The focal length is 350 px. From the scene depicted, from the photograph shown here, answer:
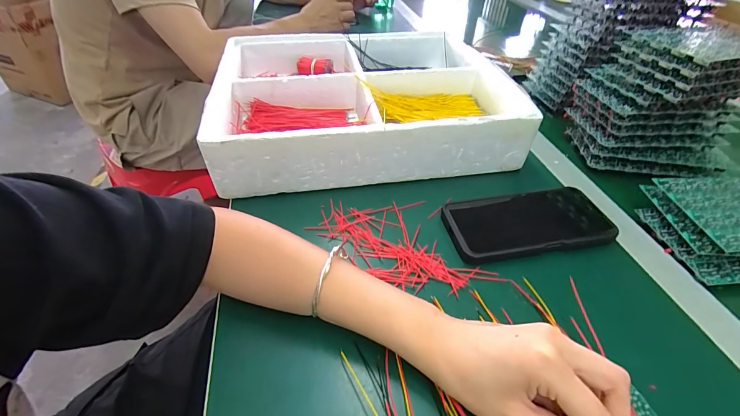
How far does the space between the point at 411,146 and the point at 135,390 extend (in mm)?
381

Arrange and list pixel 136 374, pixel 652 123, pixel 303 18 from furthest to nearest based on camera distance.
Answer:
pixel 303 18 → pixel 652 123 → pixel 136 374

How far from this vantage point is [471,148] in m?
0.410

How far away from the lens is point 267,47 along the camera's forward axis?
582 mm

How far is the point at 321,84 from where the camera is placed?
487 mm

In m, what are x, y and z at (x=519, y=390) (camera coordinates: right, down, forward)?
(0.088, 0.108, 0.207)

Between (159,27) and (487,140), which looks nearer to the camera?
(487,140)

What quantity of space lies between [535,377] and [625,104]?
1.292ft

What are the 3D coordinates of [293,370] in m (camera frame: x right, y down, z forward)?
(-0.058, 0.123, 0.264)

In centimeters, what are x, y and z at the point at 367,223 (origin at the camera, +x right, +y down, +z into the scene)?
(-0.2, 1.7, 37.5)

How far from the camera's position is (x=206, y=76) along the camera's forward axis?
2.138 feet

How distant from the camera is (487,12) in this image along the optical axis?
1338mm

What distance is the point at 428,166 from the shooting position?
1.364 ft

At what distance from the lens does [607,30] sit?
0.514 meters

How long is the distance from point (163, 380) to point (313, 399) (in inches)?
8.12

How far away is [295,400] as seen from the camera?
25.1cm

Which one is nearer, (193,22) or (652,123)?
(652,123)

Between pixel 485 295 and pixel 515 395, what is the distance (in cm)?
11.5

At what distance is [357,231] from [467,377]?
18.5cm

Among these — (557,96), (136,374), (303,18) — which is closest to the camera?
(136,374)

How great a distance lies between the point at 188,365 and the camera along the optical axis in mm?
373

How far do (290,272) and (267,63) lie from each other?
1.504 ft

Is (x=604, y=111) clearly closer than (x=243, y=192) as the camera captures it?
No
